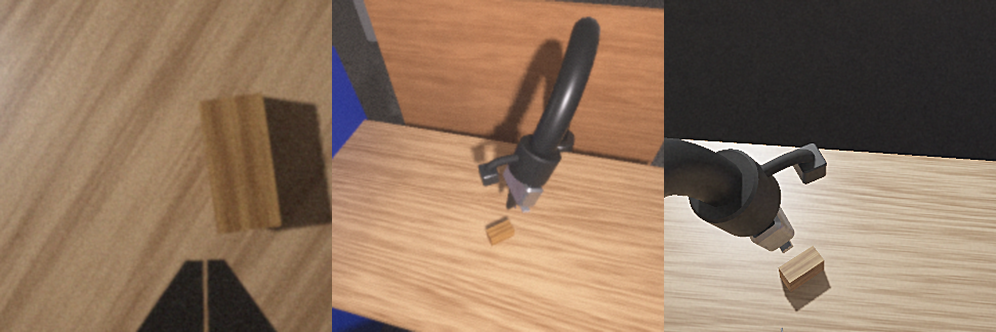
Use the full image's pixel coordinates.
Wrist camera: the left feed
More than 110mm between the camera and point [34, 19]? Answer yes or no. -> yes
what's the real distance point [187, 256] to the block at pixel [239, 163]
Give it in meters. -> They're about 0.061m apart.
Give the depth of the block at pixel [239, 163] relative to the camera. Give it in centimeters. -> I'd estimate 18.9cm.
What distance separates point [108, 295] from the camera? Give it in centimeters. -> Approximately 23.3cm.
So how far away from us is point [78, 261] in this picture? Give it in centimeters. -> Approximately 23.4cm.
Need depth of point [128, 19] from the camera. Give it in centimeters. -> 21.8cm from the camera.
